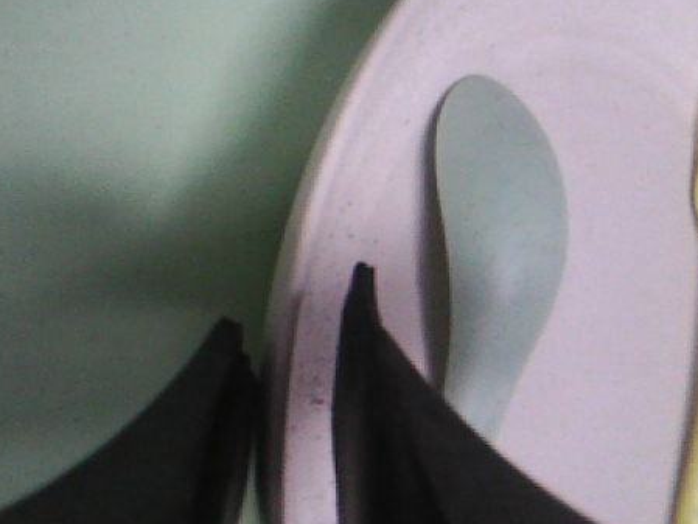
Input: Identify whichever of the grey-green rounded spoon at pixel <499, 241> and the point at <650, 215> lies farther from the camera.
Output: point at <650, 215>
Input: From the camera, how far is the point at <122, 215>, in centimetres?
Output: 13.3
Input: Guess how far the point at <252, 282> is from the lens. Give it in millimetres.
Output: 149
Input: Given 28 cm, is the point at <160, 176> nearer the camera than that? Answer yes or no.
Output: yes
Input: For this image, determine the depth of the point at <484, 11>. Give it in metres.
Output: 0.166
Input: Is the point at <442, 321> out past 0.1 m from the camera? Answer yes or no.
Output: yes
